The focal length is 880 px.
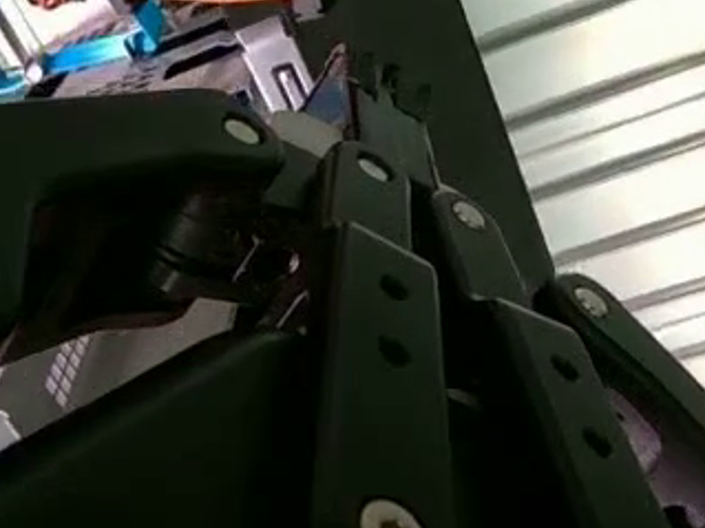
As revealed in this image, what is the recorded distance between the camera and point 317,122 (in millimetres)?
135

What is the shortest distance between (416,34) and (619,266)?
0.278 metres

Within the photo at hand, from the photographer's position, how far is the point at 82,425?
0.235ft

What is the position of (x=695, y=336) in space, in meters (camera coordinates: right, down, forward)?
(0.173, 0.036, 0.458)

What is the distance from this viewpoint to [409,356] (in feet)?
0.286

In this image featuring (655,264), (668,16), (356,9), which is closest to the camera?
(356,9)

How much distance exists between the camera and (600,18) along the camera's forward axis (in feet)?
1.192

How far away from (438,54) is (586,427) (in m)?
0.116

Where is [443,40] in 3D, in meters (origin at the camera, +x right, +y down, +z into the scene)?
(0.020, -0.048, 0.187)

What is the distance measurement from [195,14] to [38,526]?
0.841 feet

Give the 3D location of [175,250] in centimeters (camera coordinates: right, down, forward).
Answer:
(-2.2, -0.2, 10.9)

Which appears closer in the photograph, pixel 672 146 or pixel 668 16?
pixel 668 16

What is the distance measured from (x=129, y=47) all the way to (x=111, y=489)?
228 millimetres

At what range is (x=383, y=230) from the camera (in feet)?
0.362

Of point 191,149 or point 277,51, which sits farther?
point 277,51

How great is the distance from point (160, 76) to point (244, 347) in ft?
0.594

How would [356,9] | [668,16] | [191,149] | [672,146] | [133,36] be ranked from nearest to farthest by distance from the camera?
[191,149], [356,9], [133,36], [668,16], [672,146]

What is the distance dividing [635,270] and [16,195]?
0.392 meters

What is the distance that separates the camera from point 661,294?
1.459 feet

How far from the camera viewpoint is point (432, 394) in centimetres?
8.5

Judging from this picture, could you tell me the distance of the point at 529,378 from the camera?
0.095 metres

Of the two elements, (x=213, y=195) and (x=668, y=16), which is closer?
(x=213, y=195)

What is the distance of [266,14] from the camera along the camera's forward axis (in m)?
0.187
